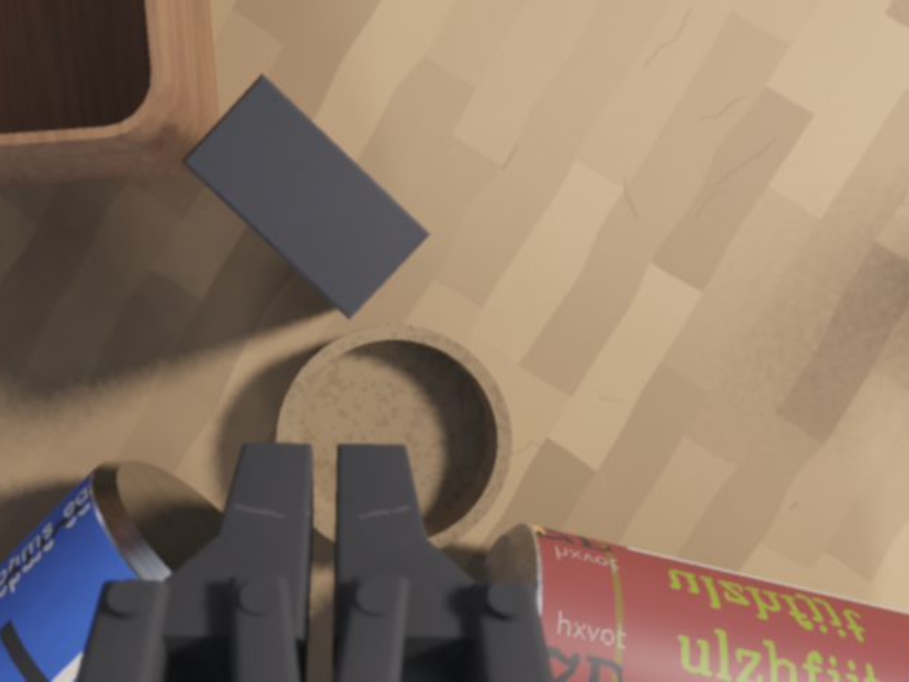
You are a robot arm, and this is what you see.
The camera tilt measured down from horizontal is 83°.
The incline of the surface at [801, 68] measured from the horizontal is 0°.
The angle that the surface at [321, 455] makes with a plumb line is 90°.
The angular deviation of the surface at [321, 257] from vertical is 90°.
